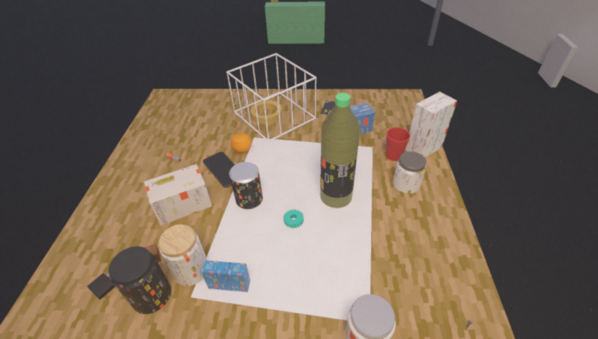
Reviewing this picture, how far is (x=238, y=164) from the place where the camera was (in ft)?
2.921

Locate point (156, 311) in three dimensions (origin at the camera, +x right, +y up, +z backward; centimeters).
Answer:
(-29.5, -29.4, -73.0)

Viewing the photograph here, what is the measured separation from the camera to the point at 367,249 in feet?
2.719

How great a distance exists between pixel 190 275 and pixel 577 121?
2623mm

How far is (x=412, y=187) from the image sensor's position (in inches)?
36.53

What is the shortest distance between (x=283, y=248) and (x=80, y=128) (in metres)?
2.172

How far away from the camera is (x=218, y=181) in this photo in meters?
0.997

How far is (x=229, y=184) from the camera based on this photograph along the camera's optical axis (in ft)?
3.227

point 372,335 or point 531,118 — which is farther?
point 531,118

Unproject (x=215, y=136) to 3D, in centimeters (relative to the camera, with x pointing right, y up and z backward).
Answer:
(-27.5, 10.8, -115.3)

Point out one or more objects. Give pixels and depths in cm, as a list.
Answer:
- box (226,275): 71.8 cm
- phone (220,167): 103.3 cm
- can (246,185): 85.8 cm

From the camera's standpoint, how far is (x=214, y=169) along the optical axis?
1030 mm

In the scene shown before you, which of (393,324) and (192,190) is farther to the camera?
(192,190)

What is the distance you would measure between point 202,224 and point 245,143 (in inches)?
11.14

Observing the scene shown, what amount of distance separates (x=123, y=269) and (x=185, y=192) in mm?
252

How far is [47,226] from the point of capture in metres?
1.791

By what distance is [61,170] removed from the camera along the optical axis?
6.854 ft

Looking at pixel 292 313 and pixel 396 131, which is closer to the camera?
pixel 292 313
